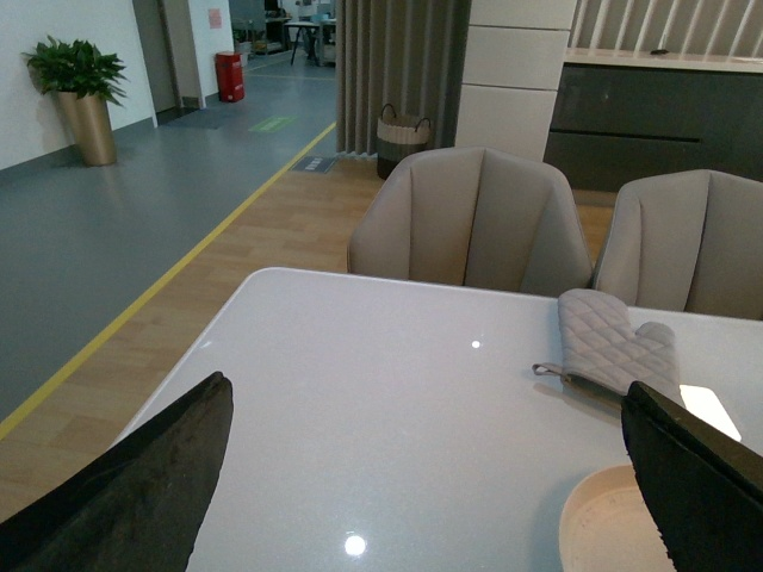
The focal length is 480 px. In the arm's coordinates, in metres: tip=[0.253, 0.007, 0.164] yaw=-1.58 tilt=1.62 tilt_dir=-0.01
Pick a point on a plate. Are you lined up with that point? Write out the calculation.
Plate: pixel (608, 529)
Going straight down, the gripper lands: below the image
Offset right in the image ~ 0.212 m
Offset up in the image ~ 0.206 m
Image right, in the arm's axes = (cos(yaw), sin(yaw)) = (cos(-1.58), sin(-1.58)) = (-0.009, -1.000)
Image up, in the arm's axes = (-sin(yaw), cos(yaw)) = (1.000, -0.009)
Move = offset right * image right + offset up * image up = 0.212 * (-0.009, -1.000) + 0.206 * (1.000, -0.009) = (0.204, -0.214) m
New position = tip + move = (0.253, 0.007) + (0.204, -0.214) = (0.457, -0.207) m
Length of the move = sqrt(0.204**2 + (-0.214)**2) = 0.296 m
Lined up (within 0.02 m)? 0.296 >= 0.02, so no
